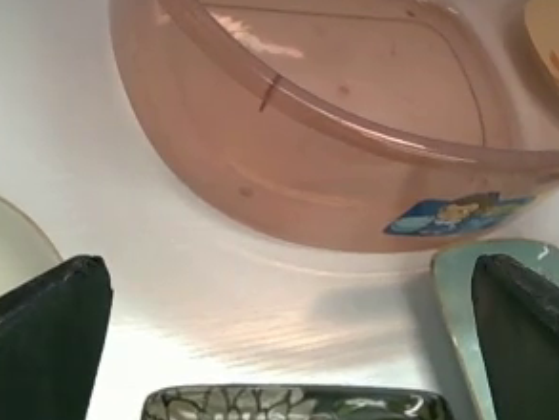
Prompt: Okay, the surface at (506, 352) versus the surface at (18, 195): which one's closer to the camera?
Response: The surface at (506, 352) sits closer.

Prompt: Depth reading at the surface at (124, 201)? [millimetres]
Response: The surface at (124, 201) sits about 477 mm away.

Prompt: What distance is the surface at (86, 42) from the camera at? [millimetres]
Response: Its depth is about 532 mm.

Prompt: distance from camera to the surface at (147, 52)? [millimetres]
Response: 455 mm.

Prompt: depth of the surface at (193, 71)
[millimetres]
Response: 417 mm or so.

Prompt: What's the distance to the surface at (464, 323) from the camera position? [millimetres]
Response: It's about 482 mm away.

